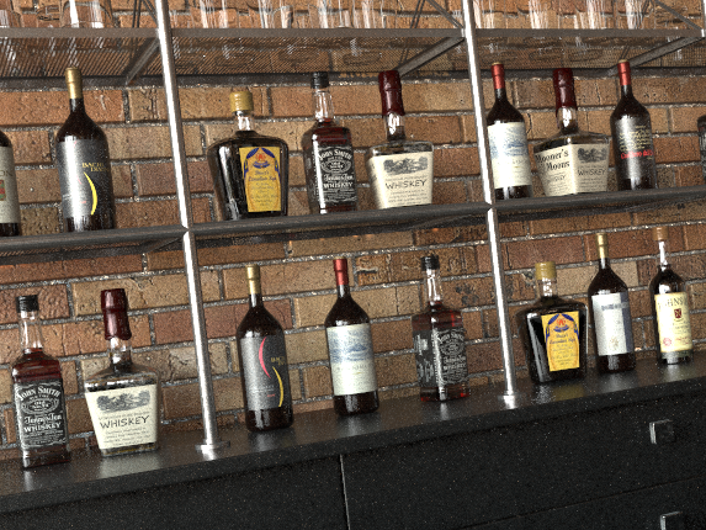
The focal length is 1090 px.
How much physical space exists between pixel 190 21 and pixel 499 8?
0.59 meters

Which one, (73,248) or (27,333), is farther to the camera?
(73,248)

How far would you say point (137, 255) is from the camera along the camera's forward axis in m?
2.13

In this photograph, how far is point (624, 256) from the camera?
2538 millimetres

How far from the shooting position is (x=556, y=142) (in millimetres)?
2204

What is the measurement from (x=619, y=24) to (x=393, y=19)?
1.72ft

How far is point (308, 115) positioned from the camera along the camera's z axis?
2288 millimetres

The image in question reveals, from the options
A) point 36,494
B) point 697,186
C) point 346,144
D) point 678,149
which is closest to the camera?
point 36,494

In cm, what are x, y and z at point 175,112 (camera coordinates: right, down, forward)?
(-29, -25, 180)

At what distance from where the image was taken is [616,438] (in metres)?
1.92

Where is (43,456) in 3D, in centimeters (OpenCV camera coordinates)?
(-50, 31, 181)

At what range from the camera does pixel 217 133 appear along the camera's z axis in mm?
2207

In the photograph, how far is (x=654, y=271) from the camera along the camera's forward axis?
2569mm

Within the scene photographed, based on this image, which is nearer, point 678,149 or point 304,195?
point 304,195

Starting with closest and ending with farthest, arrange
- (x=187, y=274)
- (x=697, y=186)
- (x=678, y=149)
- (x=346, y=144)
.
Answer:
(x=187, y=274) → (x=346, y=144) → (x=697, y=186) → (x=678, y=149)

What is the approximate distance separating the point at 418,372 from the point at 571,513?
42 centimetres

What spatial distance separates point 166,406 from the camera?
6.98 feet

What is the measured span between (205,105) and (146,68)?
0.62ft

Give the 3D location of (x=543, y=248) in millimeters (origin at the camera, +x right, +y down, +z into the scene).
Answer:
(434, -38, 2462)

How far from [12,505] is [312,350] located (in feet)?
2.71

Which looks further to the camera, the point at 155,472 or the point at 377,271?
the point at 377,271

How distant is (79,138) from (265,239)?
47 cm

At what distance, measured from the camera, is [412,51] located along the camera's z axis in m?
2.17
